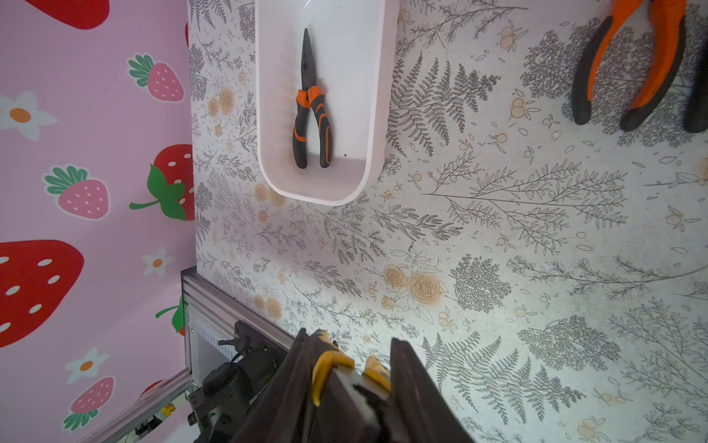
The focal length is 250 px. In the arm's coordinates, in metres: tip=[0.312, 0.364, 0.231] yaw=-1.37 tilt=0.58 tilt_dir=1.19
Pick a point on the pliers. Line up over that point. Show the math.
Pliers: at (311, 97)
Going straight down, the gripper lands at: (441, 235)
Offset right in the picture: about -0.168 m
Offset up in the picture: about 0.156 m
Picture right, in the arm's axes = (cos(yaw), sin(yaw)) = (cos(-1.37), sin(-1.37)) = (0.199, -0.980)
Picture up, in the arm's axes = (-sin(yaw), cos(yaw)) = (0.980, 0.199)
Move = offset right * picture right + offset up * picture up = -0.168 * (0.199, -0.980) + 0.156 * (0.980, 0.199) = (0.119, 0.196) m
Target = tip + move = (0.312, 0.364) + (0.119, 0.196) = (0.431, 0.560) m
Distance to move = sqrt(0.119^2 + 0.196^2) = 0.229 m
Lined up to begin with (within 0.02 m)? 0.229 >= 0.02, so no
